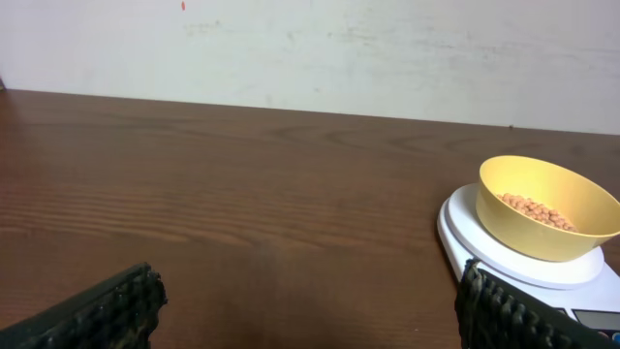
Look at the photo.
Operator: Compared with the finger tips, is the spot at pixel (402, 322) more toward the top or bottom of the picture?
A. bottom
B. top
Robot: A
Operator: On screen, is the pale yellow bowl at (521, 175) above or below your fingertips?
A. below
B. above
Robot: B
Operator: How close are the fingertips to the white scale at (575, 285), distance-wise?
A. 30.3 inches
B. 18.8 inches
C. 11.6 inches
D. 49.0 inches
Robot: C
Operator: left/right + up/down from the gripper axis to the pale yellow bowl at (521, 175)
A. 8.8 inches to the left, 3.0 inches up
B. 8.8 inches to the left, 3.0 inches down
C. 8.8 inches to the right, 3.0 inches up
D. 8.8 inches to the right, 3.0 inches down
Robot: D
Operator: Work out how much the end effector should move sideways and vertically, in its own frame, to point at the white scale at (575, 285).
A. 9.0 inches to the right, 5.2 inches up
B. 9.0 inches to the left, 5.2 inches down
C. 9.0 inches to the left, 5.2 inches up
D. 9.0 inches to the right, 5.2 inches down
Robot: D
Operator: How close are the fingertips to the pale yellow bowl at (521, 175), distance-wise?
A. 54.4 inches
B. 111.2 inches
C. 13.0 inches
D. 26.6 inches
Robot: C
